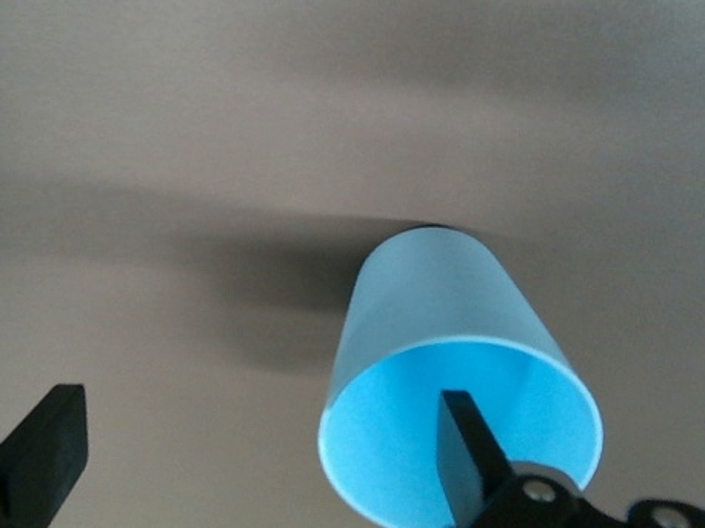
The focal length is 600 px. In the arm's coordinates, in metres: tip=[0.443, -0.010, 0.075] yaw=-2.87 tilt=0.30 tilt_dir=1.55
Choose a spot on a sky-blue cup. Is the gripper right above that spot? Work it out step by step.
Sky-blue cup: at (441, 320)
Spot straight below the gripper: (292, 272)
Gap right in the picture ~ 0.048 m
Gap up in the picture ~ 0.026 m, after correcting for the viewing angle (in raw pixels, the point is below the landing spot)
Picture right, in the arm's axes = (cos(yaw), sin(yaw)) = (cos(-2.87), sin(-2.87)) = (-0.963, -0.268)
Picture up, in the arm's axes = (-sin(yaw), cos(yaw)) = (0.268, -0.963)
Move = gap right * picture right + gap up * picture up = 0.048 * (-0.963, -0.268) + 0.026 * (0.268, -0.963) = (-0.039, -0.038) m
New position = tip + move = (0.443, -0.010) + (-0.039, -0.038) = (0.404, -0.048) m
Distance to move = sqrt((-0.039)**2 + (-0.038)**2) = 0.054 m
Lined up (within 0.02 m)? 0.054 >= 0.02, so no
